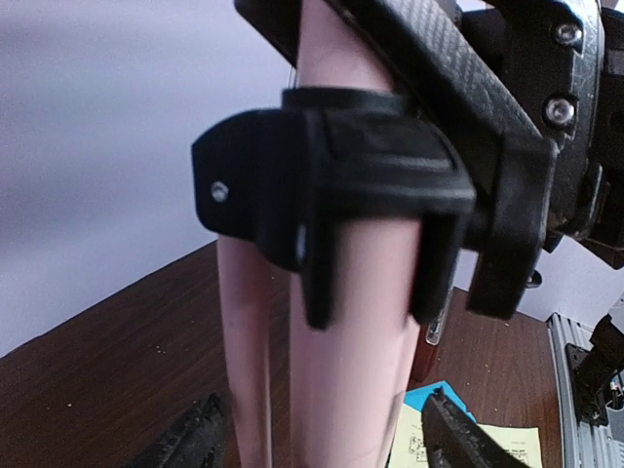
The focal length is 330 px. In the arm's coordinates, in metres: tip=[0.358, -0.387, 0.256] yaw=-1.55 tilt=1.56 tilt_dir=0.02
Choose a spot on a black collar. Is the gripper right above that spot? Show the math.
Black collar: at (331, 195)
Spot straight below the gripper: below the image
Gap right in the image ~ -0.009 m
Gap up in the image ~ -0.020 m (measured in the arm's xy plane; from this camera angle, the point appears above the landing spot)
Image right, in the arm's axes = (cos(yaw), sin(yaw)) = (cos(-1.55), sin(-1.55)) = (0.021, -1.000)
Image up, in the arm's axes = (-sin(yaw), cos(yaw)) = (1.000, 0.021)
Move = gap right * image right + gap up * image up = -0.009 * (0.021, -1.000) + (-0.020) * (1.000, 0.021) = (-0.020, 0.009) m
New position = tip + move = (0.358, -0.387) + (-0.020, 0.009) = (0.338, -0.378) m
Length of the move = sqrt((-0.020)**2 + 0.009**2) = 0.022 m
Lined up (within 0.02 m)? 0.022 >= 0.02, so no
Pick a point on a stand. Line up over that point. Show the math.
Stand: at (341, 322)
Spot straight below the gripper: below the image
Gap right in the image ~ -0.004 m
Gap up in the image ~ -0.021 m (measured in the arm's xy plane; from this camera angle, the point appears above the landing spot)
Image right, in the arm's axes = (cos(yaw), sin(yaw)) = (cos(-1.55), sin(-1.55)) = (0.021, -1.000)
Image up, in the arm's axes = (-sin(yaw), cos(yaw)) = (1.000, 0.021)
Move = gap right * image right + gap up * image up = -0.004 * (0.021, -1.000) + (-0.021) * (1.000, 0.021) = (-0.021, 0.004) m
New position = tip + move = (0.358, -0.387) + (-0.021, 0.004) = (0.337, -0.383) m
Length of the move = sqrt((-0.021)**2 + 0.004**2) = 0.021 m
Lined up to begin with (within 0.02 m)? 0.021 >= 0.02, so no
